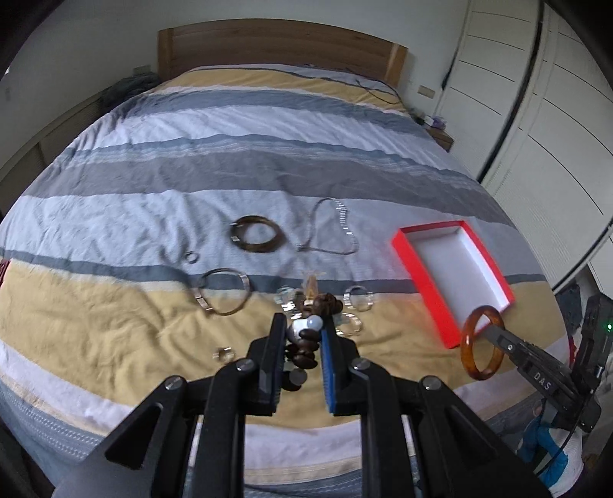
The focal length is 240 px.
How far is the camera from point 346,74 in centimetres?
118.3

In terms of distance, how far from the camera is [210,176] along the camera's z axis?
42.6cm

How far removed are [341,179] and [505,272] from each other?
0.441 m

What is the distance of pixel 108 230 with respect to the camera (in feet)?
1.002

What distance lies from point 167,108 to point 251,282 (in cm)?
95.6

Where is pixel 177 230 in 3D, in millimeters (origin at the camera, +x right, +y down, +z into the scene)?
(-196, -43, 327)

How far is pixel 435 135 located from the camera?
142.3cm

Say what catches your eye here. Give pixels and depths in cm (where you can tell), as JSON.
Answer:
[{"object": "thin silver bangle", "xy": [222, 293]}, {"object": "small ring", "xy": [192, 258]}, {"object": "box", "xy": [416, 264], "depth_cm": 31.9}, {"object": "striped bedspread", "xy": [153, 172], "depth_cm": 42.2}, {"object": "silver necklace", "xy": [330, 230]}, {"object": "wooden headboard", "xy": [280, 42]}]

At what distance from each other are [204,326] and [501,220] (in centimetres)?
80.8

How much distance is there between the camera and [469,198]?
56.2 centimetres

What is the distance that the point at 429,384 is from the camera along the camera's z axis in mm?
61

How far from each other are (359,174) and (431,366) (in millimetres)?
420

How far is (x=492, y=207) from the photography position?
565 millimetres

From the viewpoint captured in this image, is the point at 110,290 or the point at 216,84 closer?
the point at 110,290

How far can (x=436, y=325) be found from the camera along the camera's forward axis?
0.296 m

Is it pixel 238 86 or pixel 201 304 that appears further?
pixel 238 86

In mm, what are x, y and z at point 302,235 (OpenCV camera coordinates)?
(-1, -35, 366)

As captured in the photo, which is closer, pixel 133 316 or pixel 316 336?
pixel 316 336
